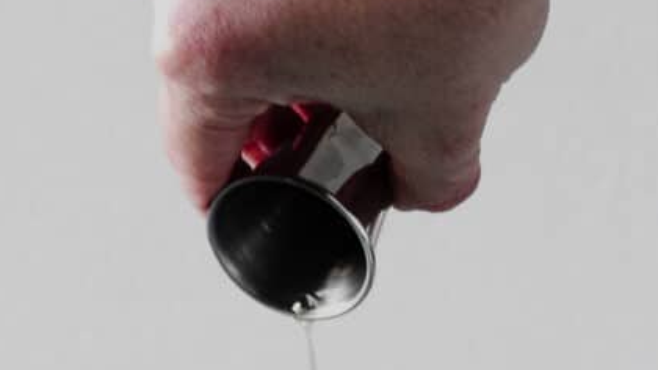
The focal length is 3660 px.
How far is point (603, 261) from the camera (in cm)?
114.7
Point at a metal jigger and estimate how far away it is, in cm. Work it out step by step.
Pixel: (303, 210)
Opposite edges: (289, 314), (317, 105)
Size in the image = √((317 − 289)² + (314 − 105)²) = 211 px
Actual size ≈ 5.0 cm
Depth = focal length × actual size ÷ size in the image = 3660 × 5.0 ÷ 211 = 86.7 cm
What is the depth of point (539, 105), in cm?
113.2
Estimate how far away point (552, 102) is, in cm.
113.1
